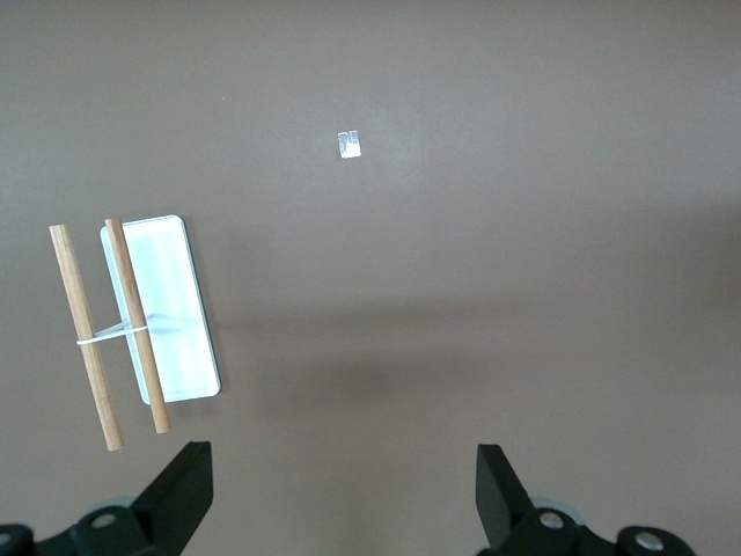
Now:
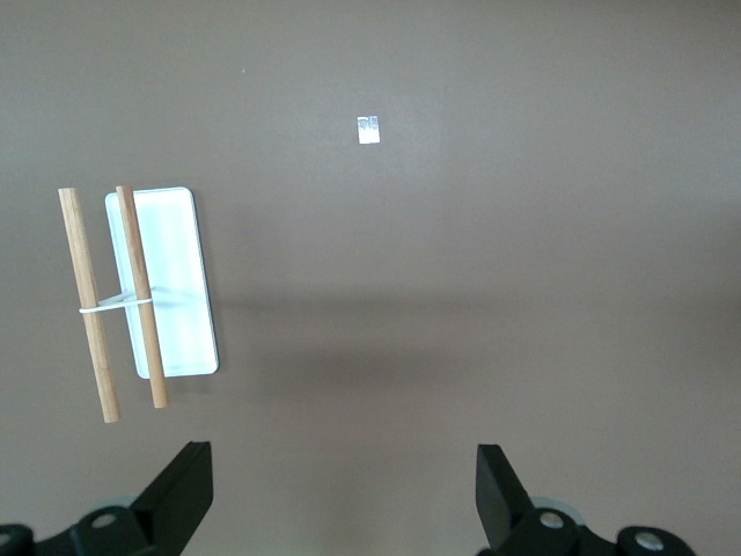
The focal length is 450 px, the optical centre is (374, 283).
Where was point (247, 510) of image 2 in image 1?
[259, 530]
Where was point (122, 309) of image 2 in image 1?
[122, 338]
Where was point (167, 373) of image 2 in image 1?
[168, 398]
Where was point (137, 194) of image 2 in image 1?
[129, 225]
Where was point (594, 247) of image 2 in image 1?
[586, 242]
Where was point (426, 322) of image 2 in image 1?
[423, 330]
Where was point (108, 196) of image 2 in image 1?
[102, 229]
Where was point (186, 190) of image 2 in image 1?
[177, 218]
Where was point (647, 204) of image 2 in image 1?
[637, 195]
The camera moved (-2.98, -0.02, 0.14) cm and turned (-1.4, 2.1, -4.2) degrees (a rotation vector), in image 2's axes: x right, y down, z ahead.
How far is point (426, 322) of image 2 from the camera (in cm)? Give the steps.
In image 1: (423, 330)
Lens distortion: small
Corrected for the turn = (423, 330) rotated by (1.4, -2.1, 4.2) degrees = (403, 322)
Shift in x = 403 - 426 = -23 px
Pixels from centre = 403 - 374 = 29 px
Depth = (focal length * move right - pixels from centre * move ahead) / shift = (450 * (-2.98) - 29 * 0.14) / (-23) = (-1341 - 4.06) / (-23) = -1345.06 / (-23) = 58.5 cm
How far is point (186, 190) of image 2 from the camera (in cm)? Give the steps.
In image 1: (177, 218)
Lens distortion: small
Corrected for the turn = (177, 218) rotated by (1.4, -2.1, 4.2) degrees = (162, 190)
Shift in x = 162 - 186 = -24 px
Pixels from centre = 162 - 374 = -212 px
Depth = (focal length * move right - pixels from centre * move ahead) / shift = (450 * (-2.98) - (-212) * 0.14) / (-24) = (-1341 - (-29.68)) / (-24) = -1311.32 / (-24) = 54.6 cm
